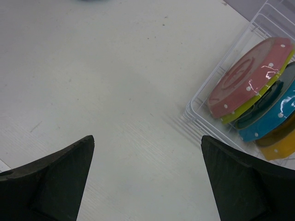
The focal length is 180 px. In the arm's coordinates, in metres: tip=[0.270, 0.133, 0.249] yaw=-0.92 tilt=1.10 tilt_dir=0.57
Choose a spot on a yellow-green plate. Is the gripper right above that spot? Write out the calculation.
Yellow-green plate: at (244, 110)
Where the gripper would land: (129, 152)
Error right in the image ≈ 0.189 m
Error up in the image ≈ 0.066 m
Image right, in the arm's axes = (cos(yaw), sin(yaw)) = (cos(-0.92), sin(-0.92)) = (0.606, -0.796)
Image up, in the arm's axes = (-sin(yaw), cos(yaw)) = (0.796, 0.606)
Move = error right · image right + error up · image up = 0.189 · (0.606, -0.796) + 0.066 · (0.796, 0.606) = (0.167, -0.110) m
Target = tip + move = (0.270, 0.133) + (0.167, -0.110) = (0.437, 0.023) m
Length of the move = √(0.167² + (-0.110)²) = 0.200 m
Lined up (within 0.02 m)? 0.200 ≥ 0.02, so no
